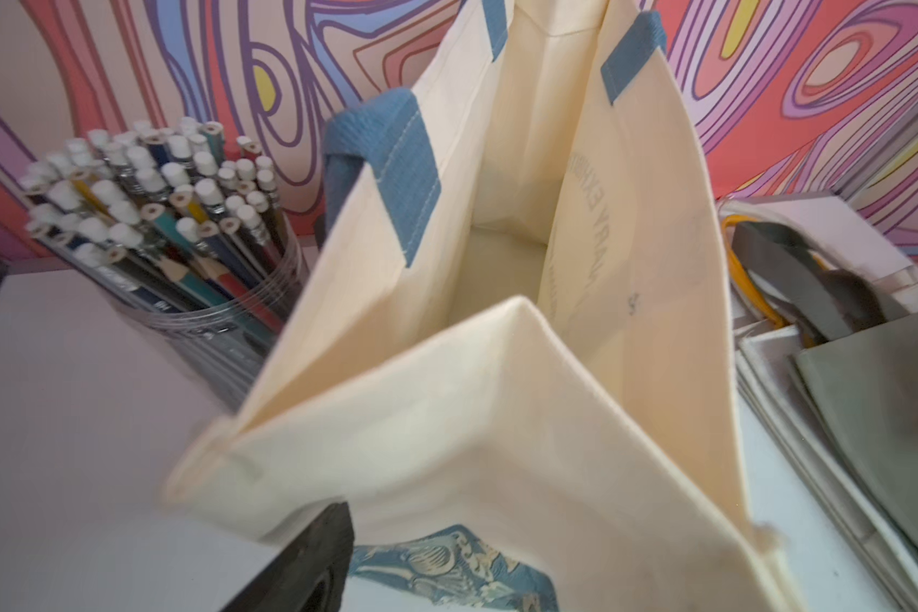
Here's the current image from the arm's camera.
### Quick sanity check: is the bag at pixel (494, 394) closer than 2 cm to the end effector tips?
no

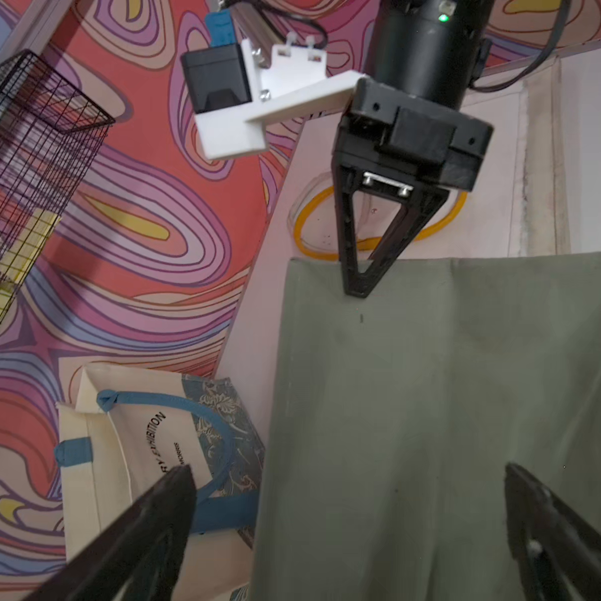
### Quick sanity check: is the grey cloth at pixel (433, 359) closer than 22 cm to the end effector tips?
yes

